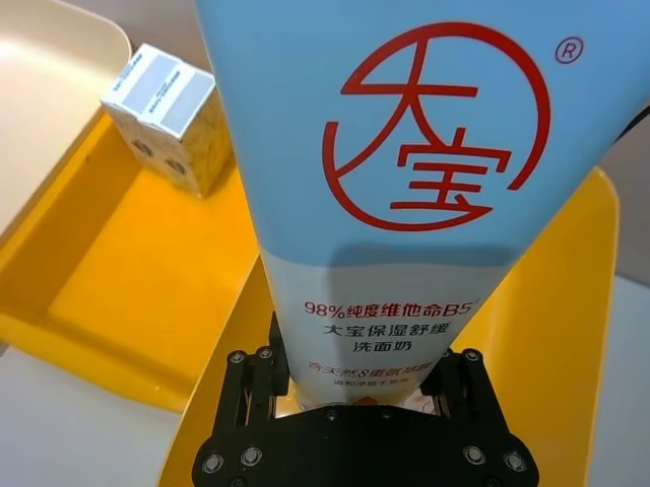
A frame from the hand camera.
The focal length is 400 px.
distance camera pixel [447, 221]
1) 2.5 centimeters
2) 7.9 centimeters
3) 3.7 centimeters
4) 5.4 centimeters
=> 2
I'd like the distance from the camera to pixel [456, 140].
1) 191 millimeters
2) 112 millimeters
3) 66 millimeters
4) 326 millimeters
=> 3
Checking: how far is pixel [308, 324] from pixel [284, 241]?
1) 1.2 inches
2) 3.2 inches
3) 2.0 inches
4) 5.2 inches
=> 1
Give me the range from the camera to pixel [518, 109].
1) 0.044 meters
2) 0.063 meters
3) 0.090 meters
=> 2
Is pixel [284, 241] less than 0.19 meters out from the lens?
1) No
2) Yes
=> 2
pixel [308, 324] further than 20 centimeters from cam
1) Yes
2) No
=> 2
